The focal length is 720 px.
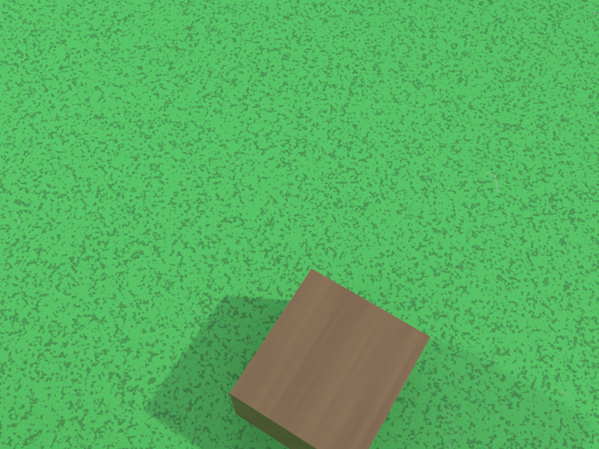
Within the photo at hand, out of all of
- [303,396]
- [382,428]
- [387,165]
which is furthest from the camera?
[387,165]

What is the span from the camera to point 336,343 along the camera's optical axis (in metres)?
0.19

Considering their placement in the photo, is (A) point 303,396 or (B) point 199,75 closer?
(A) point 303,396

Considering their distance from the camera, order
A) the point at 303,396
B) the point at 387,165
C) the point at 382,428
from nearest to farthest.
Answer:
the point at 303,396
the point at 382,428
the point at 387,165

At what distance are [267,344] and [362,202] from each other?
72mm

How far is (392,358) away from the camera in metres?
0.19

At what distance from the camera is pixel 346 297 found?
0.20m

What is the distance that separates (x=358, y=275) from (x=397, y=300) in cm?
1.5

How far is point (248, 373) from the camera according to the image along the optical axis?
0.624 feet

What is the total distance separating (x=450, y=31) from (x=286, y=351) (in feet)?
0.50

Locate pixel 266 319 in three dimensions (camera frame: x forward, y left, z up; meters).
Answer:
(0.226, 0.011, -0.030)

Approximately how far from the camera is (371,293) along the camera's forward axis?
9.08 inches

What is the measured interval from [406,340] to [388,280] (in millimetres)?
40

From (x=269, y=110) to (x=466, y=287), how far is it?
0.09 m

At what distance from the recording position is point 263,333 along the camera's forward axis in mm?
224

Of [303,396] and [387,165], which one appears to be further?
[387,165]

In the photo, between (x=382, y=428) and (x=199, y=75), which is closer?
(x=382, y=428)

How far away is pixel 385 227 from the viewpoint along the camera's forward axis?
0.24m

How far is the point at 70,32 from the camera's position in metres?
0.27

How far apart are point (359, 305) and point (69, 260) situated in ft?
0.32

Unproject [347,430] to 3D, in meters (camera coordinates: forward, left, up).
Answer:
(0.184, -0.012, -0.053)

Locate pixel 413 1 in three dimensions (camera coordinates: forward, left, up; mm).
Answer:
(284, -45, 88)

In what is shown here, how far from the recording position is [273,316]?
0.23 metres
